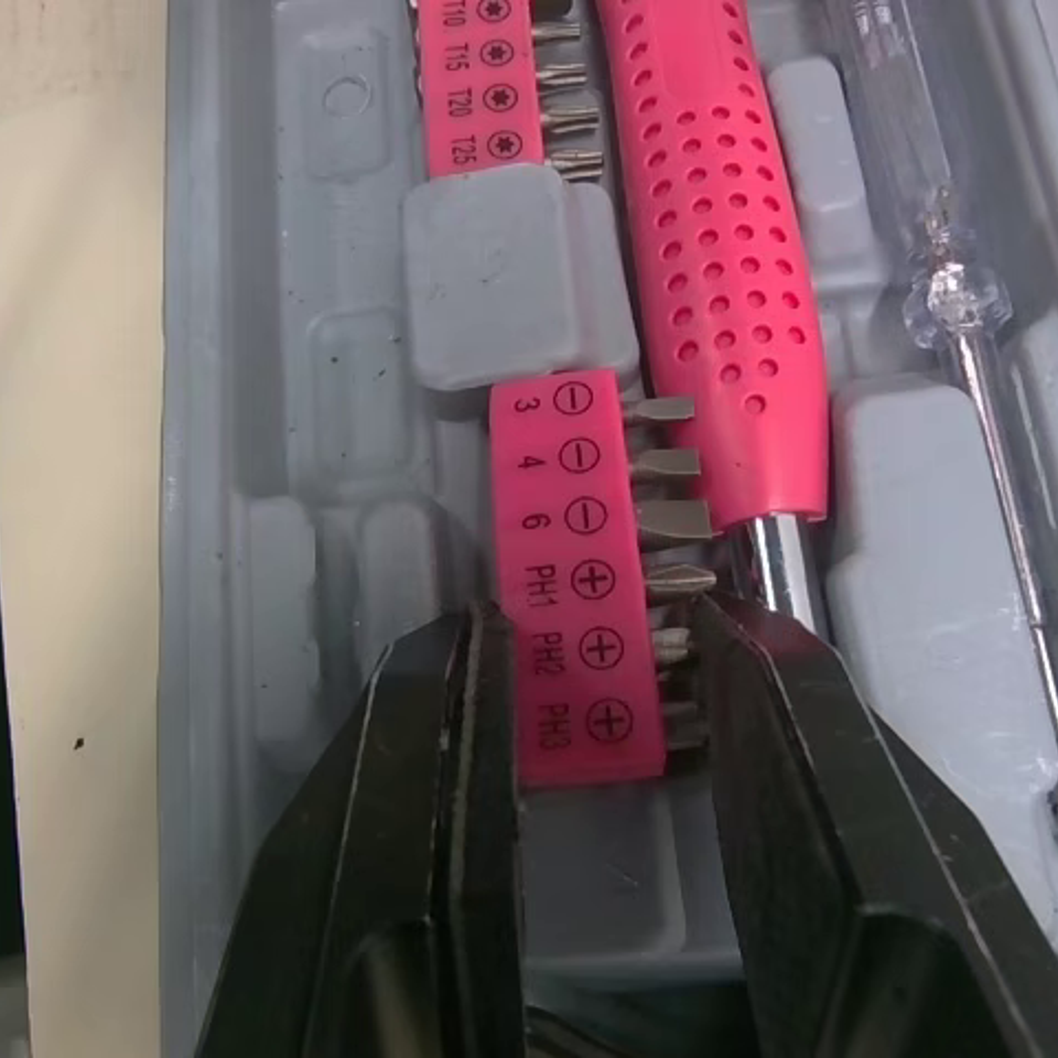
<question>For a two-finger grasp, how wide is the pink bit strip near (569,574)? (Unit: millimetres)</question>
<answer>16 millimetres</answer>
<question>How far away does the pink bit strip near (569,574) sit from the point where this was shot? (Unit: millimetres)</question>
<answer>98 millimetres</answer>
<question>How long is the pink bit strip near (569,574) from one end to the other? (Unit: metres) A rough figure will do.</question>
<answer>0.05 metres</answer>
